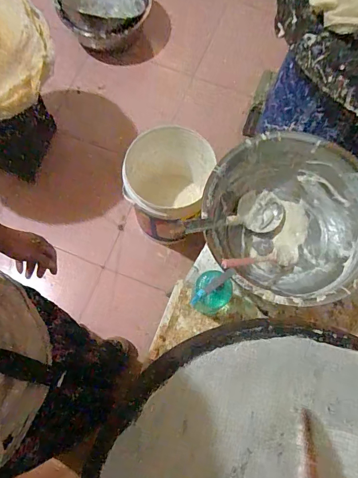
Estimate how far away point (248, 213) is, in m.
0.784
